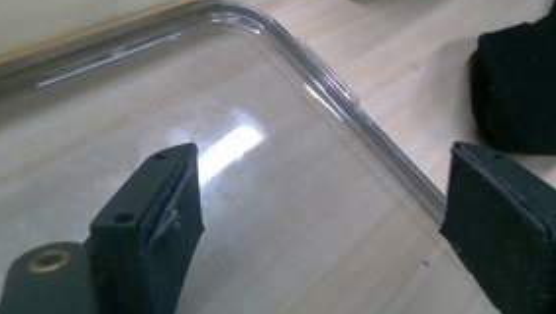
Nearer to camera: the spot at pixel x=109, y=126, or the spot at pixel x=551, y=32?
the spot at pixel x=109, y=126
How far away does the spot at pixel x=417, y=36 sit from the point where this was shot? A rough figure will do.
23 centimetres
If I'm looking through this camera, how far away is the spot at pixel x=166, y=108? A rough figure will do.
16 centimetres
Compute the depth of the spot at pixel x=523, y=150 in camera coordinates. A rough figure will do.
20 centimetres
